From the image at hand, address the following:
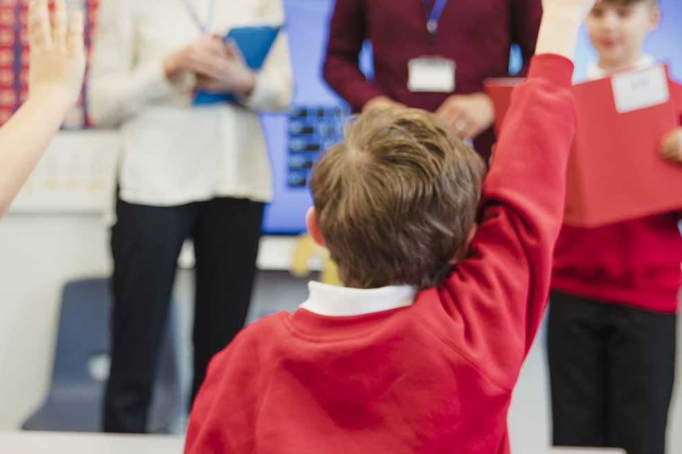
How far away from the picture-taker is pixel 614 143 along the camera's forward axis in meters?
2.49

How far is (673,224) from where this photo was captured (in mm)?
2723

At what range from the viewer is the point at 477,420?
1.34 m

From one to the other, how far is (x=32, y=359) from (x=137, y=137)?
4.19 feet

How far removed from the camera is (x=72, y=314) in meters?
3.67

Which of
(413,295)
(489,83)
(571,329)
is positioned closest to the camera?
(413,295)

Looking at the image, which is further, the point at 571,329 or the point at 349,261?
the point at 571,329

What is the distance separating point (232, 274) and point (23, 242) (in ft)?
3.78

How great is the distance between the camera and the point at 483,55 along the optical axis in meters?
2.82

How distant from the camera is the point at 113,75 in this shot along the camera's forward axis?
296 centimetres

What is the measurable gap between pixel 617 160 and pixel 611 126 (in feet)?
0.29

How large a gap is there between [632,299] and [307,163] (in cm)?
125

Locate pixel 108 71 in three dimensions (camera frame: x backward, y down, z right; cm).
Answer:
(-297, -43, -64)

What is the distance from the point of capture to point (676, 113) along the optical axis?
2635 mm

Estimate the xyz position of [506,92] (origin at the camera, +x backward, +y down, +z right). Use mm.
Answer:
(-2231, -268, 325)

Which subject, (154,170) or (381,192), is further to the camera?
(154,170)

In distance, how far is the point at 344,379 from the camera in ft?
4.34

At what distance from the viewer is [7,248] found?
3743 millimetres

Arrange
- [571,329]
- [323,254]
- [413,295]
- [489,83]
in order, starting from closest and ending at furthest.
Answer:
[413,295] < [489,83] < [571,329] < [323,254]

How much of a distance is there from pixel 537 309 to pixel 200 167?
61.1 inches

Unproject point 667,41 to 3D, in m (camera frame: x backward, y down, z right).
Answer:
(-3.52, -0.58, 1.00)

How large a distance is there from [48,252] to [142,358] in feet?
3.34

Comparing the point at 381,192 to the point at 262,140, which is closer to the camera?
the point at 381,192
